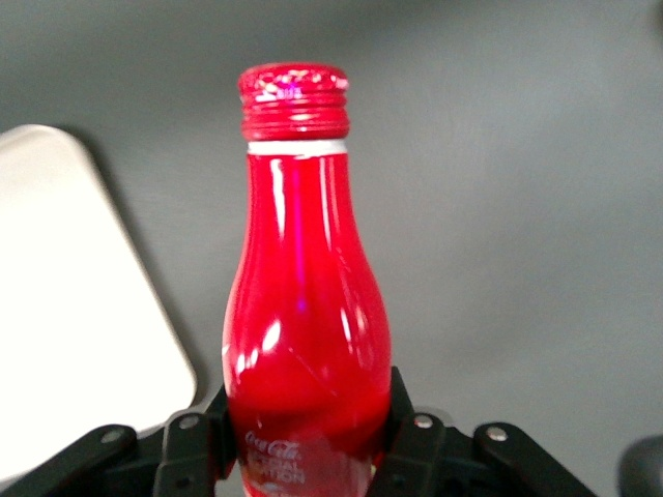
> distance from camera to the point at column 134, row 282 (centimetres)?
33.5
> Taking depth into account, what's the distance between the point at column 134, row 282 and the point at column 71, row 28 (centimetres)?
20.4
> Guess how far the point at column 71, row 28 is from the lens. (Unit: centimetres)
30.6
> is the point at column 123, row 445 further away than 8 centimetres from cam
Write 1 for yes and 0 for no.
1
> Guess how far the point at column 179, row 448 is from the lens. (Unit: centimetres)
9.5
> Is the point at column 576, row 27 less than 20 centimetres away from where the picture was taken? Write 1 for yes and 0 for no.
0
